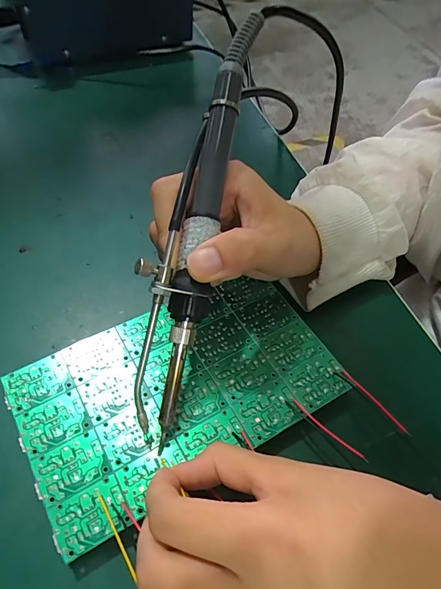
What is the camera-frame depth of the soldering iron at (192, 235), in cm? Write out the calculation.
Edges: (249, 15), (161, 449)
Physical size parallel to the image plane ≈ 21.0 cm
Size in the image = √((249 - 161)² + (449 - 15)²) = 443 px
Focal length ≈ 380 px
Distance from the camera = focal length · physical size / size in the image = 380 · 21.0 / 443 = 18.0 cm
